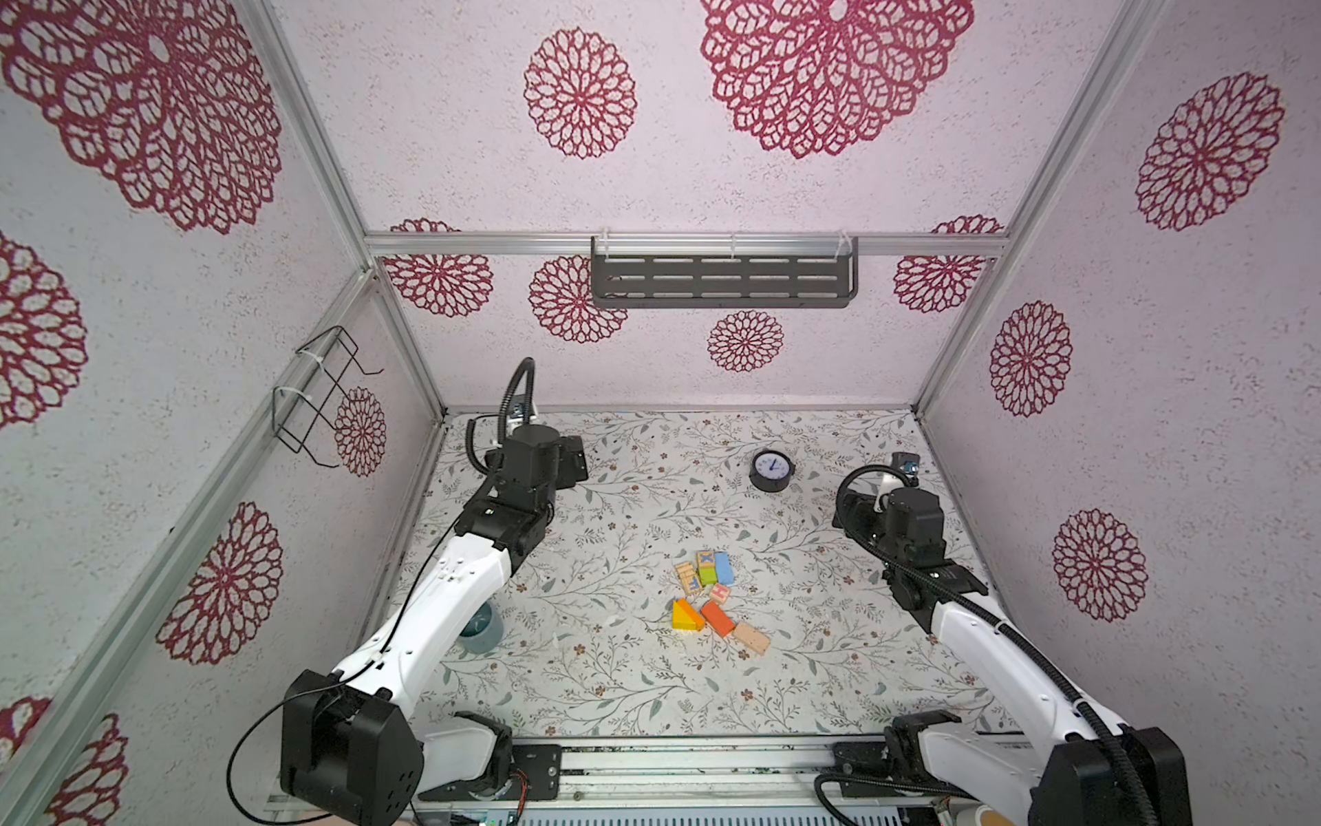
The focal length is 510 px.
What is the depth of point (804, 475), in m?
1.12
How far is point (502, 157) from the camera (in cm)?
84.7
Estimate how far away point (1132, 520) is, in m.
0.74
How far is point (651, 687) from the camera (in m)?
0.84
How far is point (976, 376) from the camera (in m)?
1.09
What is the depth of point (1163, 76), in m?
0.69
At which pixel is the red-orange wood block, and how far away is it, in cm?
(713, 614), 91.4 cm
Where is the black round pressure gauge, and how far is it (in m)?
(770, 471), 1.086 m
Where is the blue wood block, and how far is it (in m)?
(725, 573), 0.955 m
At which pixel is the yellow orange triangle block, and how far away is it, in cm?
(684, 618), 88.5 cm
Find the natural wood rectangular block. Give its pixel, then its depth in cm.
(746, 633), 88.6 cm
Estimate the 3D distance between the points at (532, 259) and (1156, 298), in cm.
98.6
